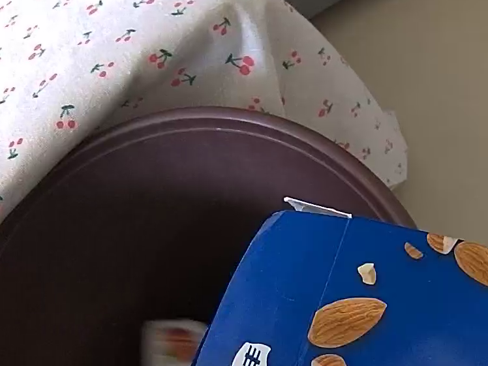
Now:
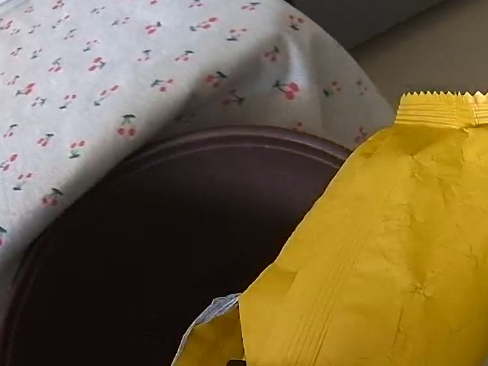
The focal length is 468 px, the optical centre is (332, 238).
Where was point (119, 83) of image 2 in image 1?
[58, 70]
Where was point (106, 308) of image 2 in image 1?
[65, 312]
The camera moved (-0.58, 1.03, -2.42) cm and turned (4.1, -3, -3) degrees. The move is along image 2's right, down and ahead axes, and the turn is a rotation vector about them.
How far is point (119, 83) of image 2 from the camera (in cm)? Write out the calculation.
Same point in image 1: (58, 70)
Lens distortion: too large to triangulate
Estimated depth: about 25.5 cm
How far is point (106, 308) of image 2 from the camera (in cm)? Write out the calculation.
Same point in image 1: (65, 312)
Lens distortion: too large to triangulate
Estimated depth: about 29.2 cm
